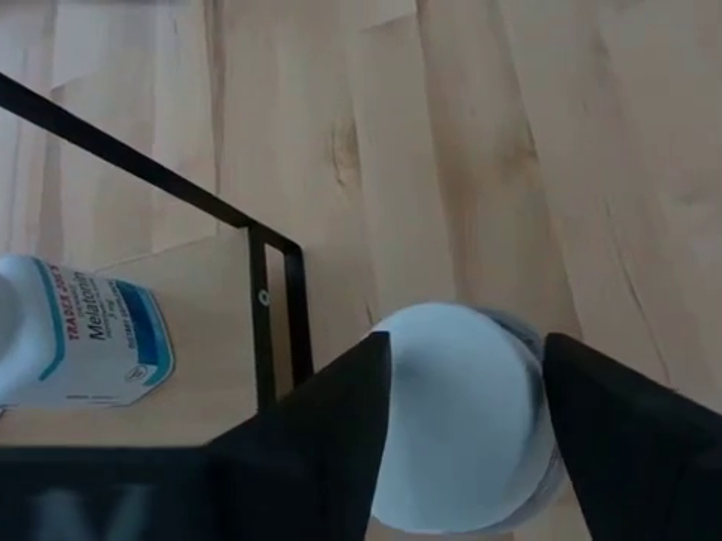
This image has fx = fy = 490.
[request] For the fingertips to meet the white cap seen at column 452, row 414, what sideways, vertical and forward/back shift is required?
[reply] Left: 0.6 cm, down: 0.8 cm, back: 1.0 cm
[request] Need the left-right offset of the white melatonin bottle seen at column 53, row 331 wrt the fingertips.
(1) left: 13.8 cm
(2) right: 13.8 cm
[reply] (1)
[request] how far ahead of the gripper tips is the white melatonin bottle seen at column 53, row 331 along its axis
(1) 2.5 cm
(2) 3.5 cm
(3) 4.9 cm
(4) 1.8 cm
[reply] (3)
